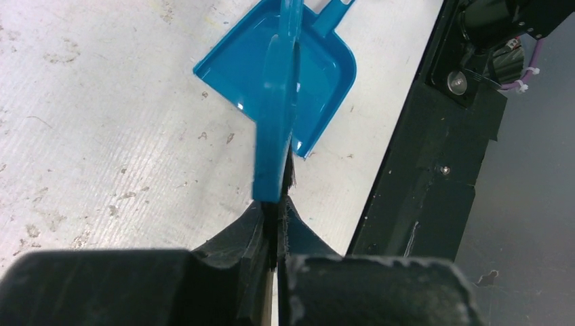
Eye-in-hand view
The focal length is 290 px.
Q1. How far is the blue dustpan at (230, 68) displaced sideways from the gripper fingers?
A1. Probably 4.7cm left.

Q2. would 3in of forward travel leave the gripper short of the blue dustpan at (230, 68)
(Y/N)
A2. Y

